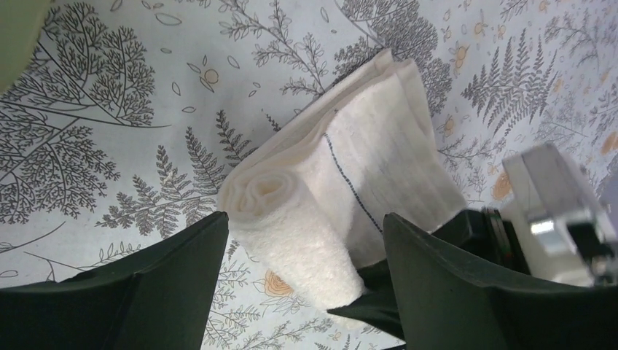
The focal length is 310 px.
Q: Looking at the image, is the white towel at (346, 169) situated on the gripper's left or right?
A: Should be right.
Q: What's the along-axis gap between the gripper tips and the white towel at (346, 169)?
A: The white towel at (346, 169) is 6.7 cm ahead.
